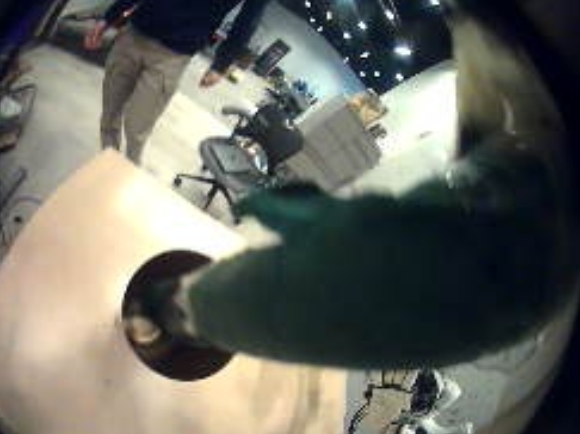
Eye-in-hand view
- Is point (223, 153) at a shallower depth than point (175, 370)? True or false?
- False
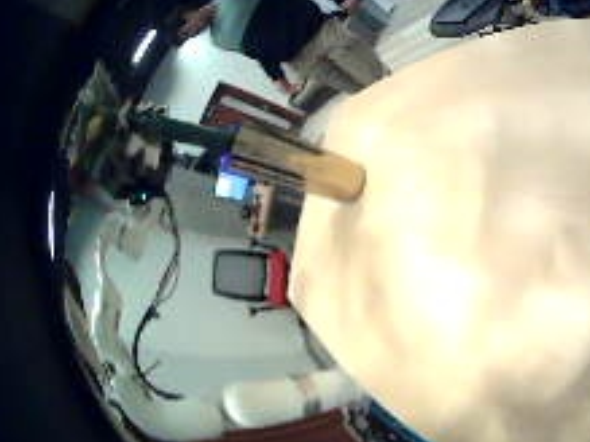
- Is point (386, 335) at a shallower depth than point (429, 49)? True or false?
- True
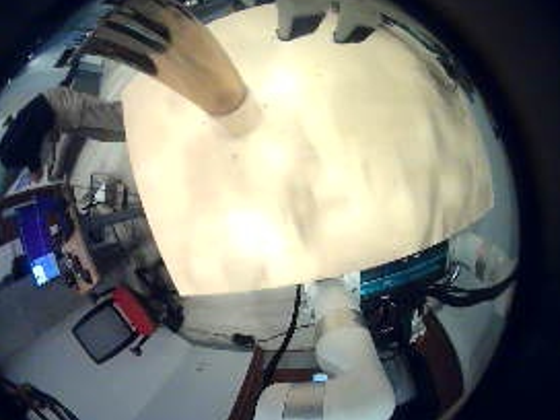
- Is point (159, 297) at a shallower depth than point (149, 136)? True or false?
- False
